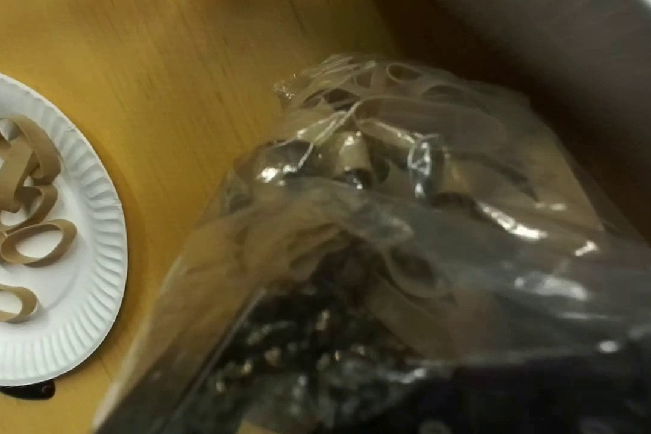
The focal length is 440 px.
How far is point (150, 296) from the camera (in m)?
0.303
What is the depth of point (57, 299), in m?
0.315
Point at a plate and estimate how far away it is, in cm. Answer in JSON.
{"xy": [87, 265], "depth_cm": 30.4}
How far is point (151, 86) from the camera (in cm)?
27.6
